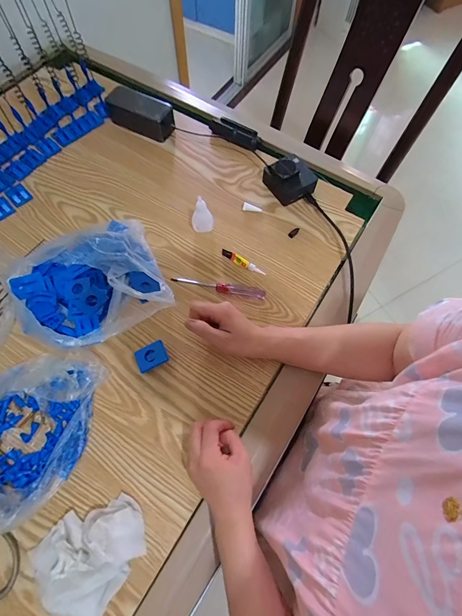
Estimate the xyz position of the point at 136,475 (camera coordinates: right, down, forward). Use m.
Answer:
(-0.120, 0.215, 0.404)

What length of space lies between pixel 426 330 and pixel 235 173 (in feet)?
1.451

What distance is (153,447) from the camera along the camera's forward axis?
16.47 inches

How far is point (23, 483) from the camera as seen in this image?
389mm

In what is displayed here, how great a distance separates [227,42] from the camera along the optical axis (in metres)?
2.091

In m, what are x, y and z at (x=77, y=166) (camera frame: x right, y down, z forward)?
(-0.299, -0.277, 0.617)

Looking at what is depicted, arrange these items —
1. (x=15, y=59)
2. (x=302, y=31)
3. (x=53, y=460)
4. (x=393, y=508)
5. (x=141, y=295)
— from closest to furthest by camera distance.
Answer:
(x=393, y=508) → (x=53, y=460) → (x=141, y=295) → (x=15, y=59) → (x=302, y=31)

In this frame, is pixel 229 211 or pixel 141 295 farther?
pixel 229 211

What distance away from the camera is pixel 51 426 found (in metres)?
0.423

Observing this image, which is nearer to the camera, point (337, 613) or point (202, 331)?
point (337, 613)

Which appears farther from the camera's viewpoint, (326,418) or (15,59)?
(15,59)

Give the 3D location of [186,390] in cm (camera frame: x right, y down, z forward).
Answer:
(-6.3, 11.7, 44.9)

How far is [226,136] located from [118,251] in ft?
1.152

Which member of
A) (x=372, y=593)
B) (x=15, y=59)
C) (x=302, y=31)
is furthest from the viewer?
(x=302, y=31)

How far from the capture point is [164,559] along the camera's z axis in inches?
14.59

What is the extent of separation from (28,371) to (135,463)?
192 mm

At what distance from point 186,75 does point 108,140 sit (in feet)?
3.254

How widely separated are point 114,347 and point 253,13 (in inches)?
78.84

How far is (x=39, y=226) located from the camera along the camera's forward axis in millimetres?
559

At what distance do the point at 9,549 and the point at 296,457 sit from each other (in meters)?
0.368

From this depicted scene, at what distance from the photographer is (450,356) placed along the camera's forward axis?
27.7 centimetres

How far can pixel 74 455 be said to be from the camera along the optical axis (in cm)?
40.1

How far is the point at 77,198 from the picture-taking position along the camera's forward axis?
1.916ft
